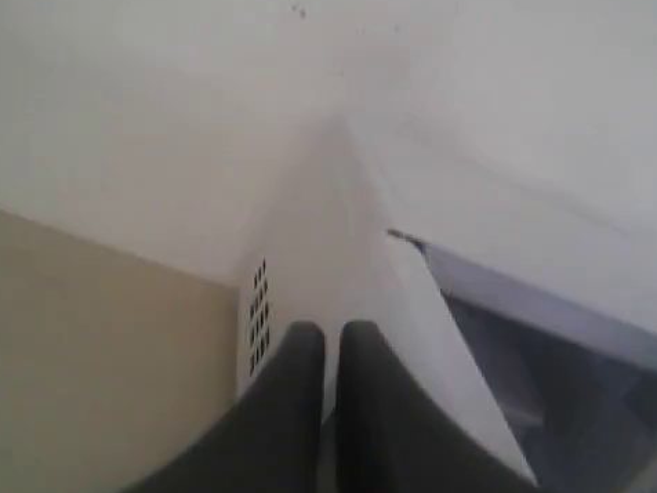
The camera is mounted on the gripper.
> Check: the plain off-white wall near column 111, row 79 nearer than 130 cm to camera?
yes
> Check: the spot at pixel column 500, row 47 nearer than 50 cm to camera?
no
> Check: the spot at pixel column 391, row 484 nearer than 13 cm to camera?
yes
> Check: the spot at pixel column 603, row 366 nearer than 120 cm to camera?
yes
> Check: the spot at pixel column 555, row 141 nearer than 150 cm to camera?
yes
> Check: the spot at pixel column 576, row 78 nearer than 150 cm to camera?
yes
